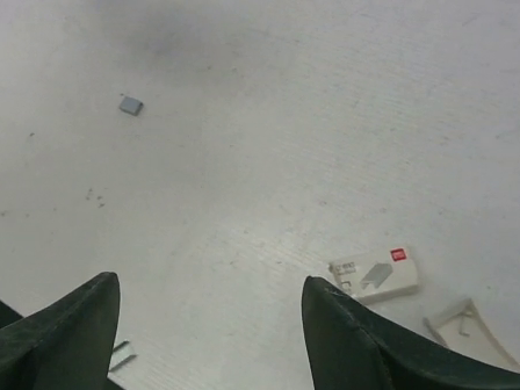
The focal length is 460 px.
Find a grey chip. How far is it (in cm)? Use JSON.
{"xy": [131, 106], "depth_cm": 41.0}
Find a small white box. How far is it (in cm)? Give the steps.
Location: (374, 276)
Endpoints: (369, 253), (381, 300)
Size in the image = √((381 − 369)² + (300 − 253)²) = 49 px
Real size ≈ 3.2 cm
Depth = focal length × real size ÷ size in the image = 460 × 3.2 ÷ 49 = 30.0 cm
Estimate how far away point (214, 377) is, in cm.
32.6
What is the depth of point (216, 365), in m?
0.328
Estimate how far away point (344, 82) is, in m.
0.365
